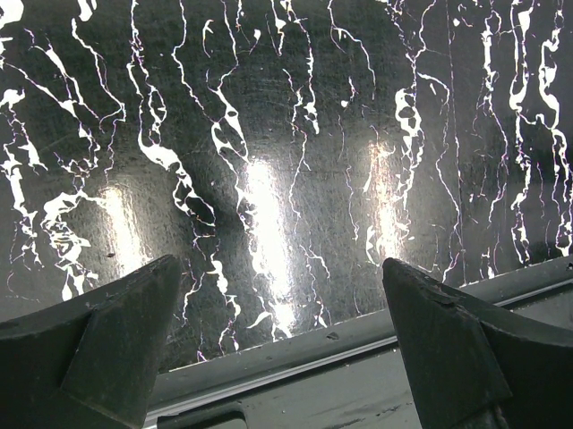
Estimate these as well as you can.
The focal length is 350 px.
Answer this for the image: the point at <558, 157> closer to the camera than the point at <10, 264>? (yes/no)
no
How far away from the viewer does the point at <350, 318> sit?
329 millimeters
what is distance of the point at <71, 44> to the camera
242 millimeters
Checking: how far is the point at <182, 399> from my camera right now?
303 millimeters
Estimate how far from the lens the point at <550, 278> is.
393 millimeters
Quick one: depth of the point at <60, 259>?
257 millimeters
How far are the point at <350, 318> and the point at <558, 157> from each other?
285 millimeters
What's the distance between the point at <182, 399> and the point at <71, 44>?
294 millimeters
